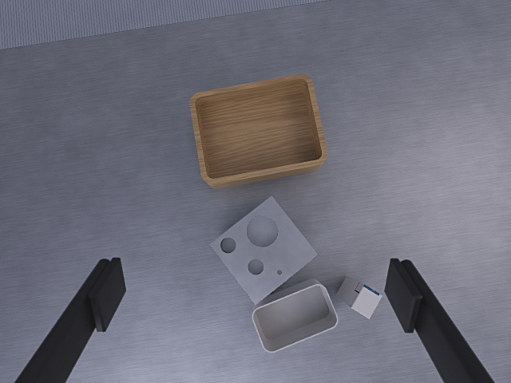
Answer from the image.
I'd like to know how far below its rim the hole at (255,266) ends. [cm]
1.1
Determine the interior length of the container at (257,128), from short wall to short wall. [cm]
14.8
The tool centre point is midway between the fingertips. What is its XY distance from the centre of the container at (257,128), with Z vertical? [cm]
14.6
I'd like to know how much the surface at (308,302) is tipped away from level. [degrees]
0
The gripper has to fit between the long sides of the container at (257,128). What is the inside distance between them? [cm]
10.9
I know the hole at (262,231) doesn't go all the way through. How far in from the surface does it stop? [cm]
0.9
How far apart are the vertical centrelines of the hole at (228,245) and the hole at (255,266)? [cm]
3.9
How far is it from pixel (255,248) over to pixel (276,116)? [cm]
19.4
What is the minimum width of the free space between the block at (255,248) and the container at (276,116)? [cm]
3.0
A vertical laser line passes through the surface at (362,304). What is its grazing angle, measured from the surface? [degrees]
90
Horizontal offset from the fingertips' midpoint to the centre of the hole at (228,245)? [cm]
3.8
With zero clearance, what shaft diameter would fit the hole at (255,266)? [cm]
1.8
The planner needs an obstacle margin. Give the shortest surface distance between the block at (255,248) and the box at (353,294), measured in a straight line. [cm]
5.9
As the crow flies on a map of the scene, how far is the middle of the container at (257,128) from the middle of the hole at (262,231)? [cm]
13.1
